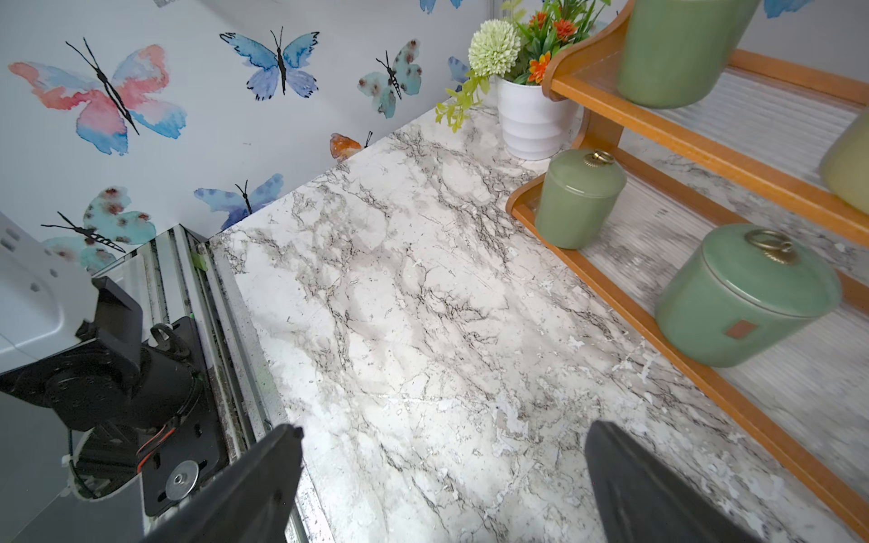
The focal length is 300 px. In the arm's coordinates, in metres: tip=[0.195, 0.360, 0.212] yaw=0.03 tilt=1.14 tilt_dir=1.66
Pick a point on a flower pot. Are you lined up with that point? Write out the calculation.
Flower pot: at (535, 119)
Going straight down, the gripper lands at: (476, 498)
Gap right in the image: about 0.110 m
Gap up in the image: about 0.379 m
Image right, in the arm's axes = (cos(yaw), sin(yaw)) = (cos(0.03), sin(0.03)) = (1.000, 0.030)
Image up, in the arm's axes = (-sin(yaw), cos(yaw)) = (-0.030, 1.000)
Move = gap right * image right + gap up * image up = 0.110 * (1.000, 0.030) + 0.379 * (-0.030, 1.000) = (0.099, 0.382) m
Target = tip + move = (0.195, 0.360) + (0.099, 0.382) = (0.294, 0.742) m
Distance to move = sqrt(0.099^2 + 0.382^2) = 0.395 m
Lined up (within 0.02 m)? 0.395 >= 0.02, so no
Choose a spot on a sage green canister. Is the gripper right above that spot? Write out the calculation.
Sage green canister: at (756, 285)
Going straight down, the gripper lands at: (476, 498)
Gap right in the image: about 0.201 m
Gap up in the image: about 0.103 m
Image right, in the arm's axes = (cos(yaw), sin(yaw)) = (cos(0.03), sin(0.03)) = (1.000, 0.030)
Image up, in the arm's axes = (-sin(yaw), cos(yaw)) = (-0.030, 1.000)
Move = gap right * image right + gap up * image up = 0.201 * (1.000, 0.030) + 0.103 * (-0.030, 1.000) = (0.198, 0.109) m
Target = tip + move = (0.195, 0.360) + (0.198, 0.109) = (0.393, 0.469) m
Distance to move = sqrt(0.198^2 + 0.109^2) = 0.226 m
Lined up (within 0.02 m)? 0.226 >= 0.02, so no
